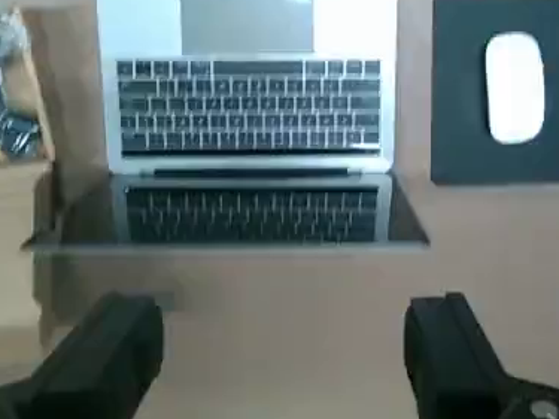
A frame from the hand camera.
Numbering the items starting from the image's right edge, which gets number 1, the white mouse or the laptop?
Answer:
The white mouse
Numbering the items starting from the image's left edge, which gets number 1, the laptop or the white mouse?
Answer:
The laptop
